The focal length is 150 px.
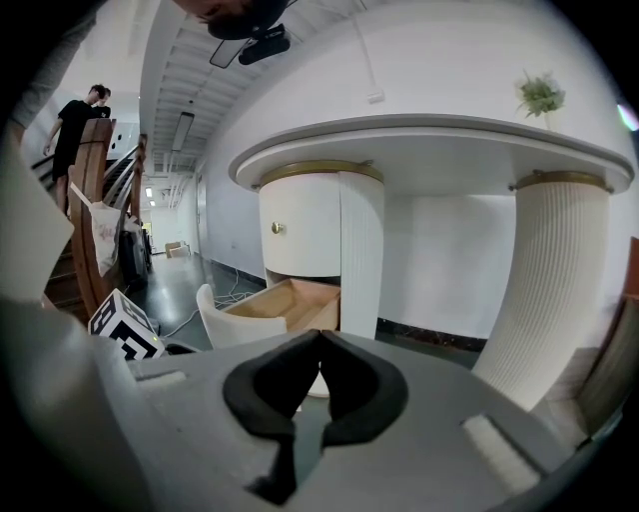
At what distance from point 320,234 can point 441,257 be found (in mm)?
608

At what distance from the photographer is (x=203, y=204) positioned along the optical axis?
2552mm

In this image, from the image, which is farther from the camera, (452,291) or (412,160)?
(452,291)

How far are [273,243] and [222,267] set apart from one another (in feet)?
7.686

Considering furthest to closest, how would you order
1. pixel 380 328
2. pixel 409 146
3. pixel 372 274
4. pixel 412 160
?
pixel 380 328 → pixel 372 274 → pixel 412 160 → pixel 409 146

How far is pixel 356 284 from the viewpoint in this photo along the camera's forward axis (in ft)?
1.185

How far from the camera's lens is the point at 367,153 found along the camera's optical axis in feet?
0.828

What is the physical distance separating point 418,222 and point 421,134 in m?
0.539

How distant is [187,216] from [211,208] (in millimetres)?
2869

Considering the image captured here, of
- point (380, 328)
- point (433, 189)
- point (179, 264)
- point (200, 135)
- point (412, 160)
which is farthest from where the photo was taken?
point (179, 264)

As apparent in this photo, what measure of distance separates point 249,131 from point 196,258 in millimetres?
3350

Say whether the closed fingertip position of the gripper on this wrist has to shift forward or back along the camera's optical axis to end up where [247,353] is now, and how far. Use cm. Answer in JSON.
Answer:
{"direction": "back", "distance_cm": 3.7}

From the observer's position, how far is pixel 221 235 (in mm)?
2023

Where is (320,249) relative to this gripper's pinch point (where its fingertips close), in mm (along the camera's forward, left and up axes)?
(219, -9, 69)

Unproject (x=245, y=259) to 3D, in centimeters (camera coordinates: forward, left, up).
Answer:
(163.1, 85.7, -2.8)

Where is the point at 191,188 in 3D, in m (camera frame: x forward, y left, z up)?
(3.291, 3.630, 1.935)

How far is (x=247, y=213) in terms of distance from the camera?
146.4cm

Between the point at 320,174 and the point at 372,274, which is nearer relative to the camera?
the point at 320,174

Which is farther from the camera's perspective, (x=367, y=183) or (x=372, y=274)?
(x=372, y=274)

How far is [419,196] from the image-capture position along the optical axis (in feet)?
1.920

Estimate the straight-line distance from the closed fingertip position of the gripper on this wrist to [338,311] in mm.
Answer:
284

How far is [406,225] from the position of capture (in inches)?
25.55

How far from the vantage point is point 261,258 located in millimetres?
1413

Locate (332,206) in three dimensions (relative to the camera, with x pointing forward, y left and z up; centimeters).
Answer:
(30.8, -2.8, 10.6)

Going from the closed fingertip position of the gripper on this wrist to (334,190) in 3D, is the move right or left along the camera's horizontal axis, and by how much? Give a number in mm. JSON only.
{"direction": "right", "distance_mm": 39}

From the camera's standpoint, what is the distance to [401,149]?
22.2cm

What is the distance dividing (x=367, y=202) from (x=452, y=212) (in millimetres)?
500
